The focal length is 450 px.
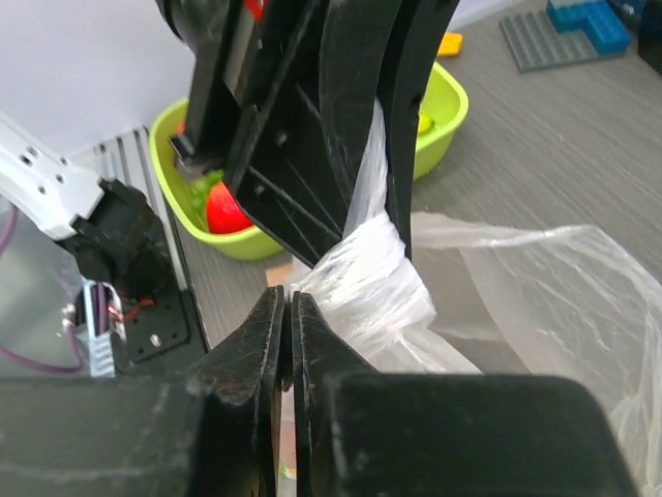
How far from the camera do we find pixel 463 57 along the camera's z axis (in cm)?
67.1

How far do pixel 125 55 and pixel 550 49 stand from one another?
23.59 inches

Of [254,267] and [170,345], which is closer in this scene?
[170,345]

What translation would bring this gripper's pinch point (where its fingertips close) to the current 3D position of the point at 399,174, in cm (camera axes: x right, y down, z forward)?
(3.8, -4.3, 0.6)

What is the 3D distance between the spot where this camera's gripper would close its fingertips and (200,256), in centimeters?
41.9

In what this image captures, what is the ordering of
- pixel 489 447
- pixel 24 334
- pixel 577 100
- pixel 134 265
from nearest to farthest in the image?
pixel 489 447 → pixel 134 265 → pixel 24 334 → pixel 577 100

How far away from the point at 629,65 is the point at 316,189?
634 millimetres

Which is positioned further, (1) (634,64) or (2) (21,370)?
(1) (634,64)

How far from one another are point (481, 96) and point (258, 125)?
55.1cm

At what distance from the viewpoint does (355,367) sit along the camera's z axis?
85 millimetres

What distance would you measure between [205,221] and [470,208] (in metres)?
0.313

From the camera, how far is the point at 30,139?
36.5 cm

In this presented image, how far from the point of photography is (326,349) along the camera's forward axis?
9.4 cm

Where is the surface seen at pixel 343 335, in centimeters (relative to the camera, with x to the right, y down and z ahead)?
(0.4, 2.8, 14.3)

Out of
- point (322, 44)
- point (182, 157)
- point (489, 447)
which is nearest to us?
point (489, 447)

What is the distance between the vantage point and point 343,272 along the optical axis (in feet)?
0.483

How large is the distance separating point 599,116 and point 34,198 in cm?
62.6

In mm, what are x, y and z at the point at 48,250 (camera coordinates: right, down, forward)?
(-393, 2, 588)

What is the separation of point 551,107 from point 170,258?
51.9 cm

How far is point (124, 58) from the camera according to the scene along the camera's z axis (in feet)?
2.040

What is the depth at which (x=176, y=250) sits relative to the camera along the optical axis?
553mm

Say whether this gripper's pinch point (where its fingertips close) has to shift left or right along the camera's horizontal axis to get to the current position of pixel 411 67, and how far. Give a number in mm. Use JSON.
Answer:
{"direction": "right", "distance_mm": 39}

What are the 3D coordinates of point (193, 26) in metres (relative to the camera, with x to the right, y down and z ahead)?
(-0.046, -0.073, 0.144)

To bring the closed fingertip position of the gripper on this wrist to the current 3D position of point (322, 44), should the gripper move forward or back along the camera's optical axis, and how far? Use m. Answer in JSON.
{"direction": "back", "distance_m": 0.036}

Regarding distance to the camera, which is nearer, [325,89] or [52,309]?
[325,89]

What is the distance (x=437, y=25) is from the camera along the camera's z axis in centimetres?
13.4

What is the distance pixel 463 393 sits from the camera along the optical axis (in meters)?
0.034
